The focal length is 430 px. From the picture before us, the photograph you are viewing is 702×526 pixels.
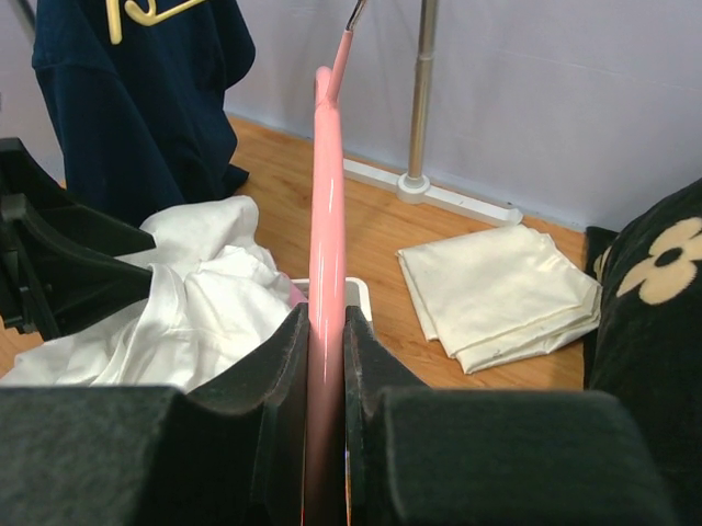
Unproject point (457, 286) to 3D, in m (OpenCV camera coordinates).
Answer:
(0.153, 0.037, 0.595)

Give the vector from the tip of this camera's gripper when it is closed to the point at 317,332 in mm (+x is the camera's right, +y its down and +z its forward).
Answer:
(-2, 1, -29)

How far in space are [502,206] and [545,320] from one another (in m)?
0.259

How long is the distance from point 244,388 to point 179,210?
0.388 meters

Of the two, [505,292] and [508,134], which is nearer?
[505,292]

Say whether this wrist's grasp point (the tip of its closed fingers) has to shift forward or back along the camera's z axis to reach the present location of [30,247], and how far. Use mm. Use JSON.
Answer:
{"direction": "forward", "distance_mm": 94}

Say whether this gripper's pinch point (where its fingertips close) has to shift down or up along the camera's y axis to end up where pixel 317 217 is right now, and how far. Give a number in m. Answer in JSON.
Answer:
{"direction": "up", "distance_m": 0.034}

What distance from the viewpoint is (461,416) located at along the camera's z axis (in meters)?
0.033

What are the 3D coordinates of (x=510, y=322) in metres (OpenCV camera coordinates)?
(0.209, 0.080, 0.547)

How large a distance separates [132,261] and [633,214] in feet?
2.324

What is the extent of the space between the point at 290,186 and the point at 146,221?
0.383m

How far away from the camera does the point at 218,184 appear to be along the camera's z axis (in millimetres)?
538

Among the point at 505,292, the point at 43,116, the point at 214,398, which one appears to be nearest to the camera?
the point at 214,398

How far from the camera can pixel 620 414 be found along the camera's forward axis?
0.033 meters

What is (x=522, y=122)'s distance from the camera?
2.195ft

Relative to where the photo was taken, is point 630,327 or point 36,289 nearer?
point 36,289

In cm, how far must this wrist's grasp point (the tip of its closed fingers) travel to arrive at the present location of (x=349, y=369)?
5.9

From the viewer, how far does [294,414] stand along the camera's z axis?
9.1 cm

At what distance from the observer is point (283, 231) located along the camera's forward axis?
693mm

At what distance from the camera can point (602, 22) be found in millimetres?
538

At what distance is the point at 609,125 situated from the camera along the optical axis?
23.90 inches

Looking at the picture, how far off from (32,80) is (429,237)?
0.737 metres

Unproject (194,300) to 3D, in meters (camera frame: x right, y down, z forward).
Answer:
(-0.117, 0.031, 0.324)

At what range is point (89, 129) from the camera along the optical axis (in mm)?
341

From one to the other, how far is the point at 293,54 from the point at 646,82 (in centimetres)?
57.7

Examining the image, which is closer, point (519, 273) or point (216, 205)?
point (216, 205)

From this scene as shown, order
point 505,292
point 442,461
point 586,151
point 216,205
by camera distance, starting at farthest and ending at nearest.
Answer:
point 586,151, point 505,292, point 216,205, point 442,461
